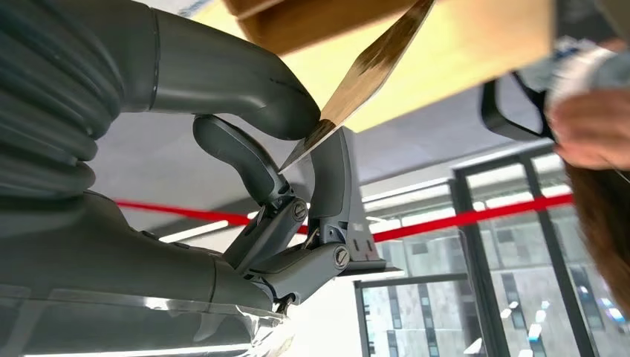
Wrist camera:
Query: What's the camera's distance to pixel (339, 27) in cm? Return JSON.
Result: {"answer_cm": 21.9}
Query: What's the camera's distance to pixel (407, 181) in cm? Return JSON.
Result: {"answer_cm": 358.3}
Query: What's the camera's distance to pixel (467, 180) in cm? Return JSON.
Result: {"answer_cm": 349.0}
